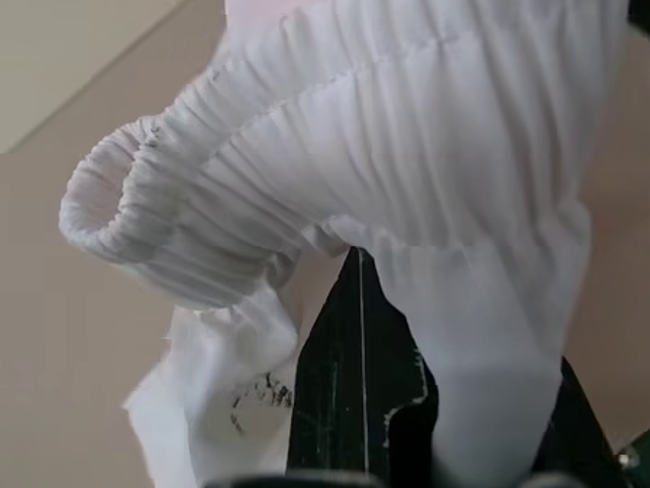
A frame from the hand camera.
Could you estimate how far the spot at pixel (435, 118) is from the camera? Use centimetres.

I'd estimate 6.7 centimetres.

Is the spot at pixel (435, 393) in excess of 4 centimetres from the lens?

Yes

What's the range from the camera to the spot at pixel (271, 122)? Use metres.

The camera is 0.064 metres from the spot at pixel (271, 122).

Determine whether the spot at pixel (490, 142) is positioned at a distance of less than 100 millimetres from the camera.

Yes

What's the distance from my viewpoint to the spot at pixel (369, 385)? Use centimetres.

6.0 centimetres from the camera.

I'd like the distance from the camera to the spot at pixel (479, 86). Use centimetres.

Depth: 6.6 centimetres.

